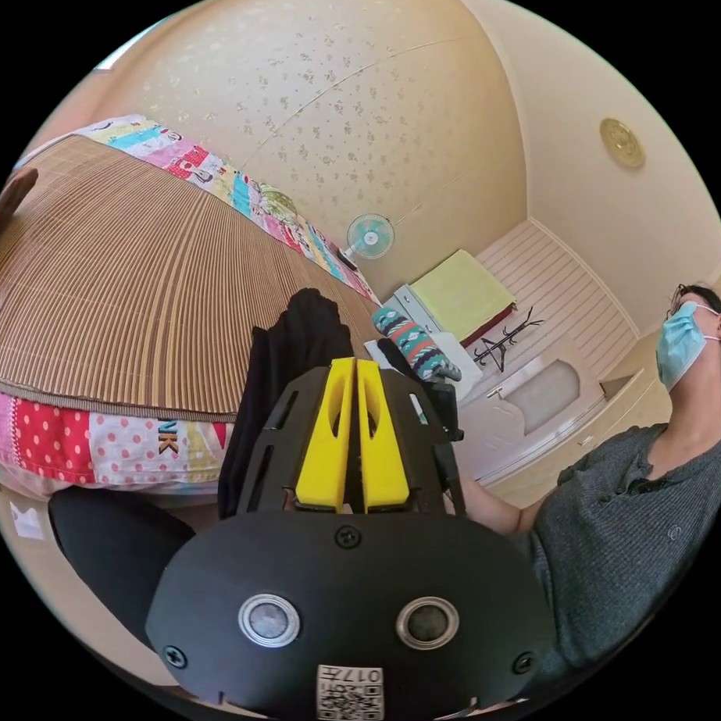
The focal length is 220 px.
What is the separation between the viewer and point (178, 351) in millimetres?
238

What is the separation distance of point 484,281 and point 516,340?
77.8 centimetres

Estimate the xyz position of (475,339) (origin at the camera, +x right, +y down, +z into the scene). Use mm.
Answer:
(1321, -247, 2334)

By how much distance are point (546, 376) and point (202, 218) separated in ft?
10.03

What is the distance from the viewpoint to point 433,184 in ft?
5.27

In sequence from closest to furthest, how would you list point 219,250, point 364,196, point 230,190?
point 219,250, point 230,190, point 364,196

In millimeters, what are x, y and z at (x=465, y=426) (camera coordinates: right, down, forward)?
(1240, 764, 2348)

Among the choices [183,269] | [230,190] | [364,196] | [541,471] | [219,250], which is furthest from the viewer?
[364,196]

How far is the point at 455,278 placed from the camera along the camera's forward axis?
7.749 feet

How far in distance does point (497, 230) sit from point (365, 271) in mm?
1997

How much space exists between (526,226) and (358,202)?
8.500ft

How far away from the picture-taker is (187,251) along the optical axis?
34.6 cm

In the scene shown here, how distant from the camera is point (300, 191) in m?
1.30

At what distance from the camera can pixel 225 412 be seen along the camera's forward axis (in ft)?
0.83

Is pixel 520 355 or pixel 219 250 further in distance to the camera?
pixel 520 355

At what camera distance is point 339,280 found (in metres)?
1.17

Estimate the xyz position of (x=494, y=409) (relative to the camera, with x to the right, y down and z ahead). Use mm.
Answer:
(1556, 561, 2235)

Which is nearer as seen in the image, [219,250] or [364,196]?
[219,250]

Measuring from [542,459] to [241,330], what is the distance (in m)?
1.93

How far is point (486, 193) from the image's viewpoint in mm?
1823

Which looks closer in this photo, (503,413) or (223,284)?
(223,284)

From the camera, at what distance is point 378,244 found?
158.1cm

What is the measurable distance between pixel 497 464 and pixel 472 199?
3000 millimetres
